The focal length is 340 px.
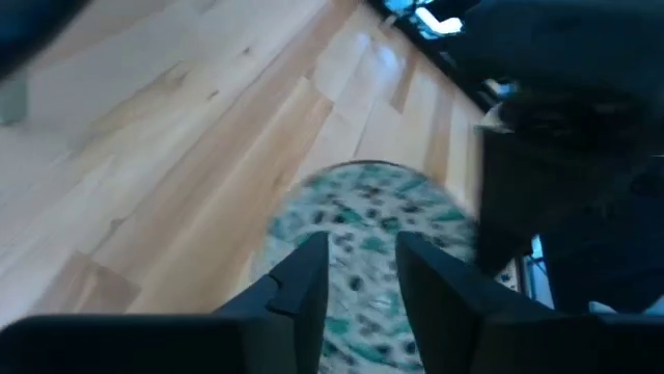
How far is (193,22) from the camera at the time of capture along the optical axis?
306 millimetres

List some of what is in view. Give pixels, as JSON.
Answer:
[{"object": "bowl", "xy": [363, 203]}]

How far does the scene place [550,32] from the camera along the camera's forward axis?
0.096 metres

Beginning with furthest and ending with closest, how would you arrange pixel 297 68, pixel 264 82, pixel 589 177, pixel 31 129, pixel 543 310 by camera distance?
pixel 297 68 > pixel 264 82 > pixel 31 129 > pixel 589 177 > pixel 543 310

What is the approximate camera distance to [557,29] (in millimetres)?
95

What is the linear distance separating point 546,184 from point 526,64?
72mm

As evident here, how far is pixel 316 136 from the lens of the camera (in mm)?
334

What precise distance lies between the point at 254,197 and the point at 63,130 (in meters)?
0.126

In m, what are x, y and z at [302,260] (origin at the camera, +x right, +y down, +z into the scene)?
(-0.008, 0.017, 0.083)

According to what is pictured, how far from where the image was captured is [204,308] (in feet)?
0.677

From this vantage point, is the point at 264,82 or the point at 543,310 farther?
the point at 264,82

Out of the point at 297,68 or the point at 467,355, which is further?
the point at 297,68

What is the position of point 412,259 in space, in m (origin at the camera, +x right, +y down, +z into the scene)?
(0.021, 0.018, 0.090)

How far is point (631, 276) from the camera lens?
5.693 ft

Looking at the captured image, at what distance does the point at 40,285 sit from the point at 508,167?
9.31 inches

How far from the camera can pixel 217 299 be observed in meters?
0.212

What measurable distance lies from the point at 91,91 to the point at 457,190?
40.1 centimetres

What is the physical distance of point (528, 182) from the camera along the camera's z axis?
0.153m
